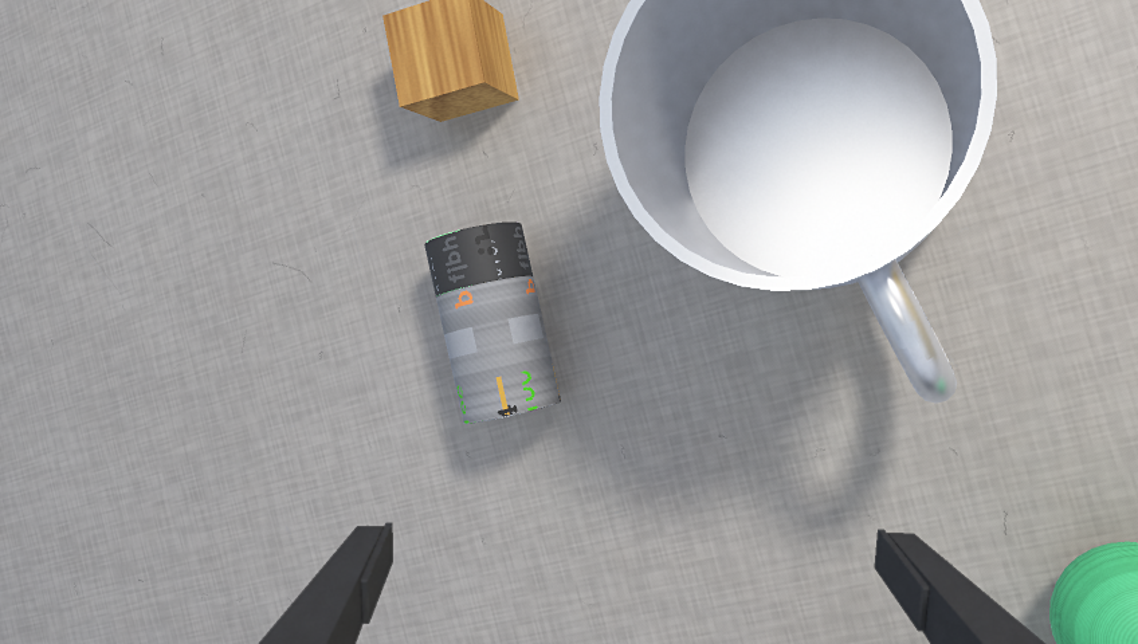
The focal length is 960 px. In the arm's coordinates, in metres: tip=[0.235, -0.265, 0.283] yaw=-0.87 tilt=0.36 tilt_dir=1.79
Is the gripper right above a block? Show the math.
Block: at (450, 58)
Going straight down, the gripper lands at: (781, 391)
Gap right in the image ≈ -0.103 m
Gap up in the image ≈ 0.104 m
Image right, in the arm's axes = (cos(yaw), sin(yaw)) = (cos(-0.87), sin(-0.87)) = (0.645, -0.764)
Image up, in the arm's axes = (-sin(yaw), cos(yaw)) = (0.764, 0.645)
Move = gap right · image right + gap up · image up = -0.103 · (0.645, -0.764) + 0.104 · (0.764, 0.645) = (0.013, 0.146) m
New position = tip + move = (0.235, -0.265) + (0.013, 0.146) = (0.248, -0.119) m
Length of the move = √(0.013² + 0.146²) = 0.147 m
Lined up (within 0.02 m)? 0.147 ≥ 0.02, so no
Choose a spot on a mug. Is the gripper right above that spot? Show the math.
Mug: at (803, 142)
Going straight down, the gripper lands at: (781, 391)
Gap right in the image ≈ 0.005 m
Gap up in the image ≈ 0.078 m
Image right, in the arm's axes = (cos(yaw), sin(yaw)) = (cos(-0.87), sin(-0.87)) = (0.645, -0.764)
Image up, in the arm's axes = (-sin(yaw), cos(yaw)) = (0.764, 0.645)
Move = gap right · image right + gap up · image up = 0.005 · (0.645, -0.764) + 0.078 · (0.764, 0.645) = (0.063, 0.046) m
New position = tip + move = (0.235, -0.265) + (0.063, 0.046) = (0.298, -0.219) m
Length of the move = √(0.063² + 0.046²) = 0.078 m
Lined up (within 0.02 m)? 0.078 ≥ 0.02, so no
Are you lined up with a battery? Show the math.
Battery: at (491, 321)
Going straight down, the gripper lands at: (781, 391)
Gap right in the image ≈ -0.087 m
Gap up in the image ≈ 0.021 m
Image right, in the arm's axes = (cos(yaw), sin(yaw)) = (cos(-0.87), sin(-0.87)) = (0.645, -0.764)
Image up, in the arm's axes = (-sin(yaw), cos(yaw)) = (0.764, 0.645)
Move = gap right · image right + gap up · image up = -0.087 · (0.645, -0.764) + 0.021 · (0.764, 0.645) = (-0.040, 0.080) m
New position = tip + move = (0.235, -0.265) + (-0.040, 0.080) = (0.195, -0.185) m
Length of the move = √((-0.040)² + 0.080²) = 0.089 m
Lined up (within 0.02 m)? 0.089 ≥ 0.02, so no
